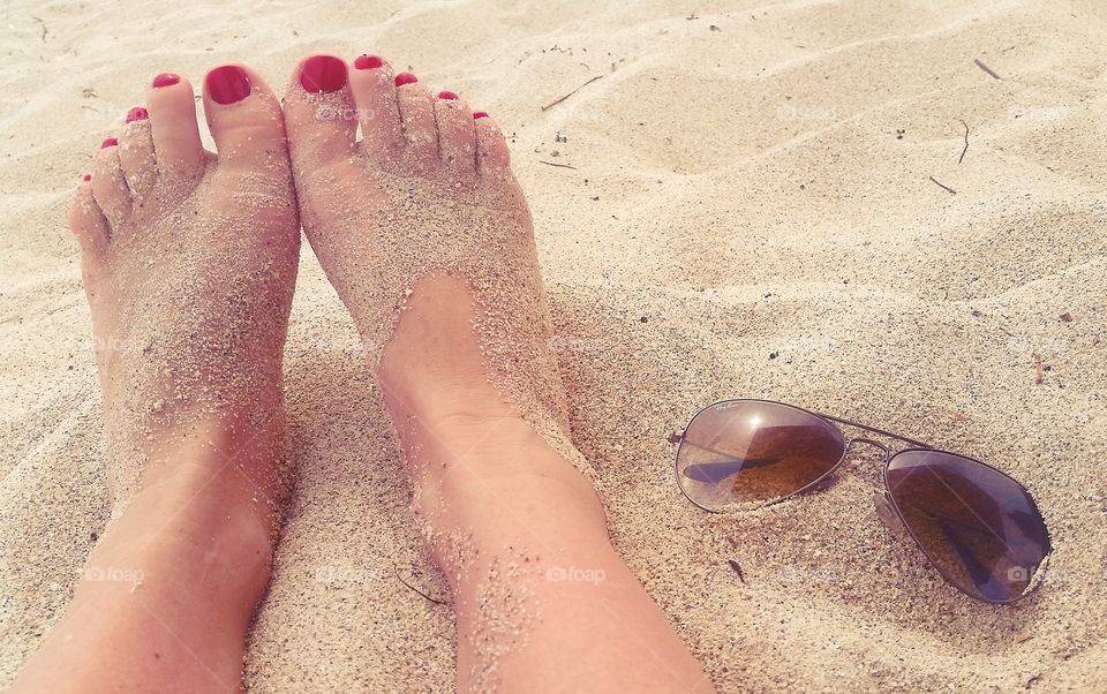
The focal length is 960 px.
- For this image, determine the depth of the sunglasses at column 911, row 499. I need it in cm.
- 32.0 cm
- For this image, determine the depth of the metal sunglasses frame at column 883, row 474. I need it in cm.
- 33.2 cm
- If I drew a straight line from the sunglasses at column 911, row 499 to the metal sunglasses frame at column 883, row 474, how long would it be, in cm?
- 1.4 cm
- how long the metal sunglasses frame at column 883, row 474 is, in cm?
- 13.2 cm
